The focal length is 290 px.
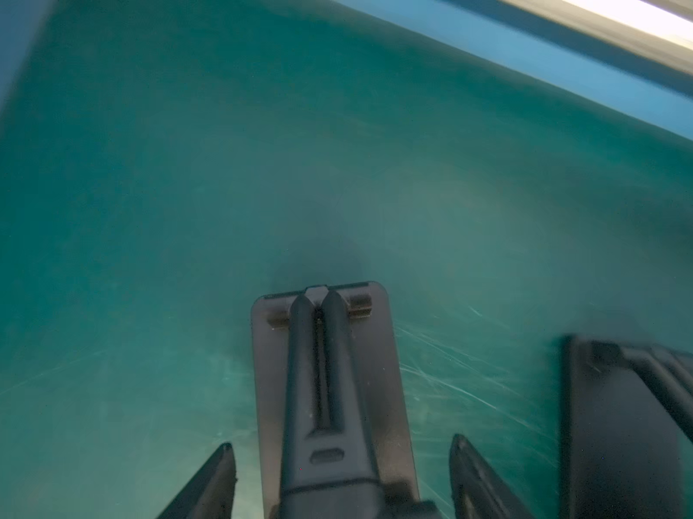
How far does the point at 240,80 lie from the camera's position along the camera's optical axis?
0.197 m

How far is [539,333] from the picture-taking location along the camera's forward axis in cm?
18.5

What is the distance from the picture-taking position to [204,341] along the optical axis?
0.159m

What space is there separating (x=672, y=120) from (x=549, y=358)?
18.4 centimetres

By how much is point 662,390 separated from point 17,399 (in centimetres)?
33.9

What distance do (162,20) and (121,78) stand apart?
1.81 inches

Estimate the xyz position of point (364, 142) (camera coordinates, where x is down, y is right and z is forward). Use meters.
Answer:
(-0.070, 0.011, 0.198)

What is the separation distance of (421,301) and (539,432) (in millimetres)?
102

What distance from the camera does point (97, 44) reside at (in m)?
0.190

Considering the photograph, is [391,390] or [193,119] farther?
[193,119]

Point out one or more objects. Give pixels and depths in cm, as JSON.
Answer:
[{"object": "phone stand", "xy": [381, 381], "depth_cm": 13.6}]

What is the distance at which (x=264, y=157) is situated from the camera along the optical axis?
0.187 m

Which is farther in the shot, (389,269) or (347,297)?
(389,269)

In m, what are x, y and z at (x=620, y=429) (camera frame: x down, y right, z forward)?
(0.095, 0.164, 0.170)

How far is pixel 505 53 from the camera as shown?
0.715 ft

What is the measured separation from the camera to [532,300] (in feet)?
0.619

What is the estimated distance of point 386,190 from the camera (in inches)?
7.59

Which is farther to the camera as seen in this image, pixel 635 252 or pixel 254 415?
pixel 635 252
